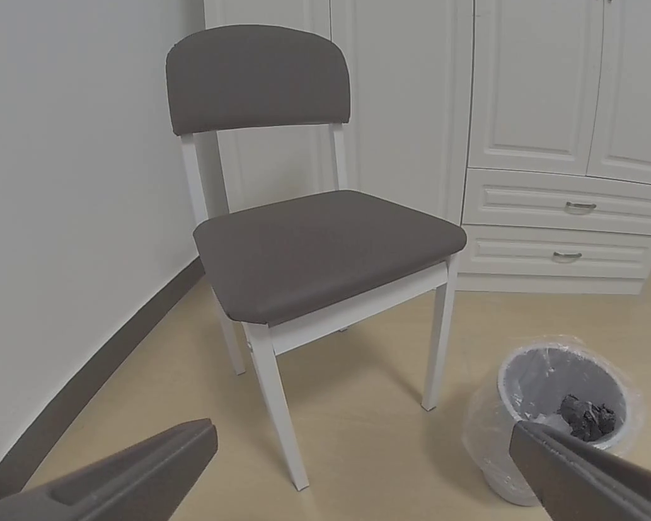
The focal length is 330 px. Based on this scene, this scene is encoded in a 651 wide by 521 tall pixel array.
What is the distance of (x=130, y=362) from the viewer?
0.901 m

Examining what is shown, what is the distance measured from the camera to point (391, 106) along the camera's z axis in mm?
879

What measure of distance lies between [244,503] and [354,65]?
3.577 feet

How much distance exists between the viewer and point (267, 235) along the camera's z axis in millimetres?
526

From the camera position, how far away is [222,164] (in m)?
1.066

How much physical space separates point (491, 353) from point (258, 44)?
0.945 m

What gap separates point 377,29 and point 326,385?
0.966m

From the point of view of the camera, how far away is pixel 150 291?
3.445ft

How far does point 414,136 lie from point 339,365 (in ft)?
2.256

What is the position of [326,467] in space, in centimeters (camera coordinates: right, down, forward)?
(-0.4, 41.4, 58.7)

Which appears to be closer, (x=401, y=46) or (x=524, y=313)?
(x=401, y=46)

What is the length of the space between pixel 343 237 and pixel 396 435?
1.484 feet

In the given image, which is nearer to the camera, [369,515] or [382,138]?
[369,515]

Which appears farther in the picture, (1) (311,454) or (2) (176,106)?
(1) (311,454)

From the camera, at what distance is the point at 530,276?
1.026 meters

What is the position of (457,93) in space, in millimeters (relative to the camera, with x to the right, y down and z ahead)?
(365, -478, 819)

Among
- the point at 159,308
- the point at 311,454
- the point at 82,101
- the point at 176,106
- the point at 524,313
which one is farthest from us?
the point at 159,308

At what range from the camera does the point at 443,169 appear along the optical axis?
3.040 feet

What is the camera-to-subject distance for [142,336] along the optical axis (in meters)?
0.998

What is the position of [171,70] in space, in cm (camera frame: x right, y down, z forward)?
(-28.7, -34.4, 52.1)

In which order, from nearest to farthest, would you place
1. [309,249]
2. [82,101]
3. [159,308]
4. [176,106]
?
[309,249]
[176,106]
[82,101]
[159,308]

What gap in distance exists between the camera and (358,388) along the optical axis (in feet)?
2.533

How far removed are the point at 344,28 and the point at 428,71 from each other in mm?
266
